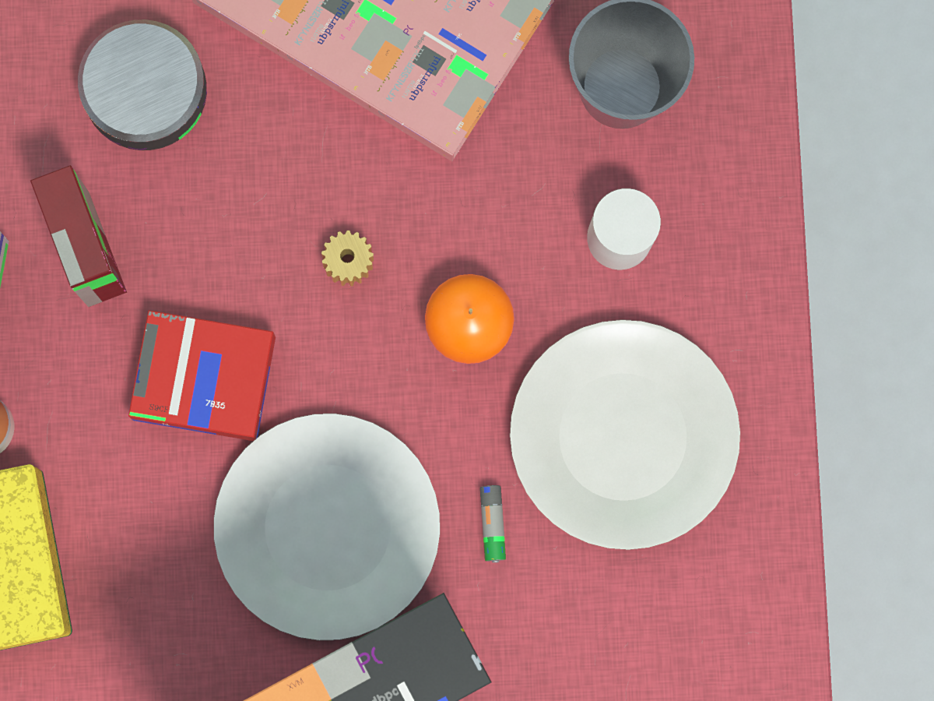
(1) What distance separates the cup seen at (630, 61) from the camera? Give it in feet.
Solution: 5.4 ft.
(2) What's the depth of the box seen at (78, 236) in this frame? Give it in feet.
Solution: 5.0 ft.
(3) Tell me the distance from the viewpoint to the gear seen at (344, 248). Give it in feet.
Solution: 5.2 ft.
